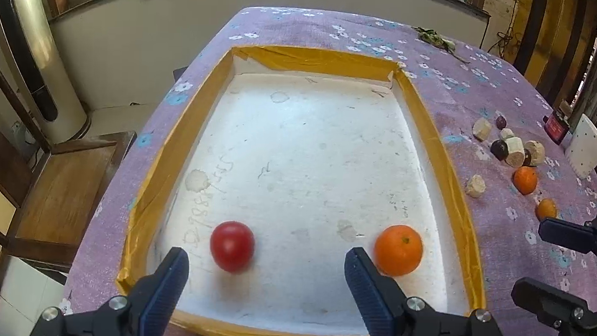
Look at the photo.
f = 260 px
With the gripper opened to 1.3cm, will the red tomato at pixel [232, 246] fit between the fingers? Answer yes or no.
no
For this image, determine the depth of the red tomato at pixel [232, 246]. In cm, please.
15.1cm
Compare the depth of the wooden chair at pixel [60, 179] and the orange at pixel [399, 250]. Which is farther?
the wooden chair
